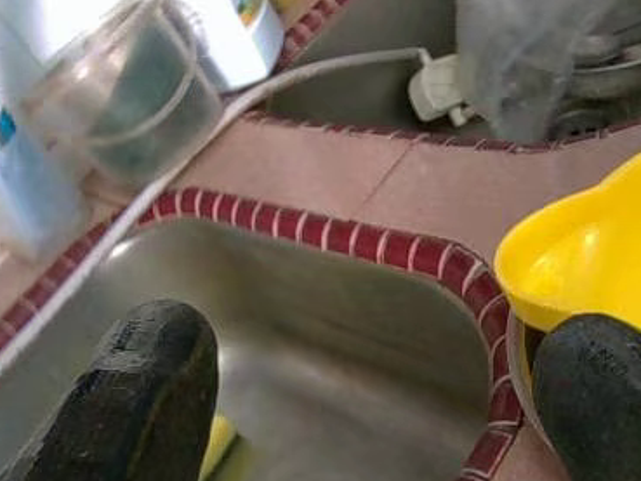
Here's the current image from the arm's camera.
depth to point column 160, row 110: 45.7 cm.
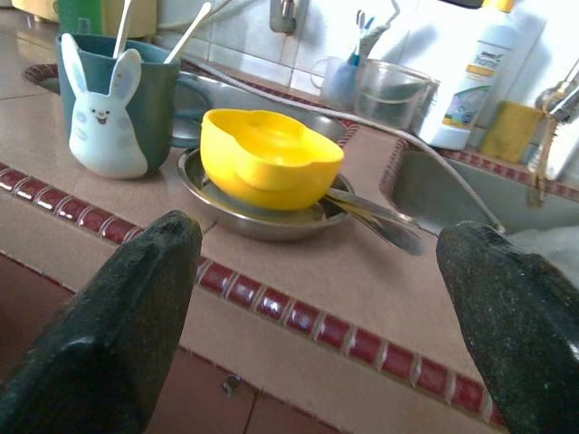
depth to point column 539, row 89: 59.9 cm.
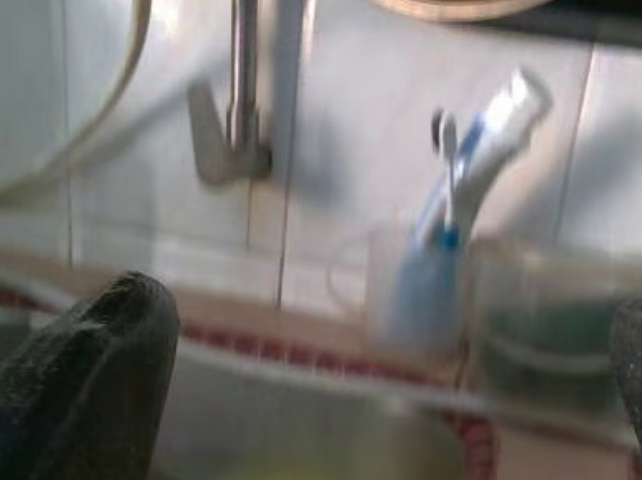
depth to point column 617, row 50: 40.7 cm.
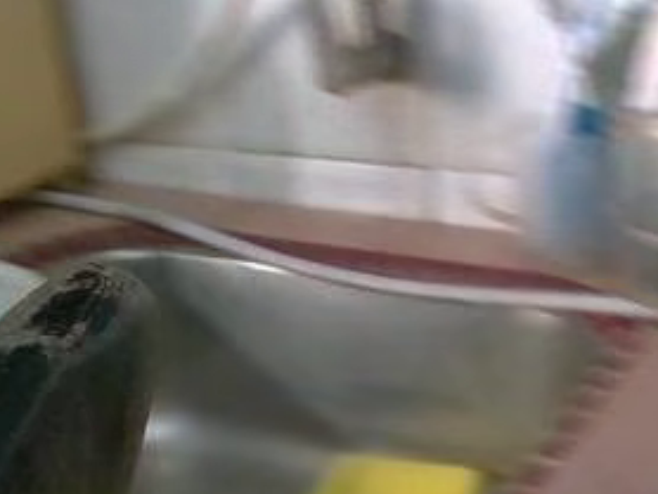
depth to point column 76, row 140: 77.4 cm.
